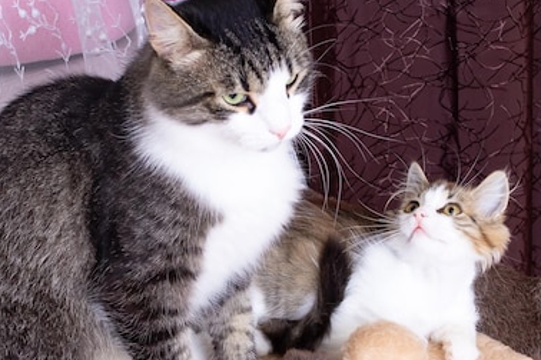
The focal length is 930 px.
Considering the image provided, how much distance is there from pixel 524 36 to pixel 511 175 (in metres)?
0.25

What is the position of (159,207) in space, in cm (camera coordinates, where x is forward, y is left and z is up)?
(112, 13, -3)

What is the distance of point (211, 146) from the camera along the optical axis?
44.3 inches

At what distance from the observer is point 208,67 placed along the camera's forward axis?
1.09 metres

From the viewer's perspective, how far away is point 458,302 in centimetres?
134

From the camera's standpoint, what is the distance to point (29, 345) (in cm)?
117

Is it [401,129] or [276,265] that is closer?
[276,265]

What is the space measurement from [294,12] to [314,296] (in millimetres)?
446

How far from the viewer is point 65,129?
3.99ft

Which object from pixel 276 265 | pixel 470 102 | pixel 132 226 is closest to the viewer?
pixel 132 226

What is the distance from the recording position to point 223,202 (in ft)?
3.74

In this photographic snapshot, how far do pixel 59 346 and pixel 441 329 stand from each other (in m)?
0.54

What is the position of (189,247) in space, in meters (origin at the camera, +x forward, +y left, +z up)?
(1.13, 0.10, -0.08)

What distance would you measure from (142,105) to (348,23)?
0.61 m

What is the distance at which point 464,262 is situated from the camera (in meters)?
1.32

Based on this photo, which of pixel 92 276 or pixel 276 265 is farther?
pixel 276 265

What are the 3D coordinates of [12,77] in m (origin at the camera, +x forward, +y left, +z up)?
(1.41, 0.38, 0.15)

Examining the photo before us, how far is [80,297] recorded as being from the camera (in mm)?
1177

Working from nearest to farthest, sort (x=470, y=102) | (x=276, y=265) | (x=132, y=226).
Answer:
1. (x=132, y=226)
2. (x=276, y=265)
3. (x=470, y=102)

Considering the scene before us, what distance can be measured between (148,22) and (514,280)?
721 mm

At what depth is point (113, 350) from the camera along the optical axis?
47.8 inches

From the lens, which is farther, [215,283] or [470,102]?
[470,102]

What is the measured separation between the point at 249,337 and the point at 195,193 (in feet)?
0.91
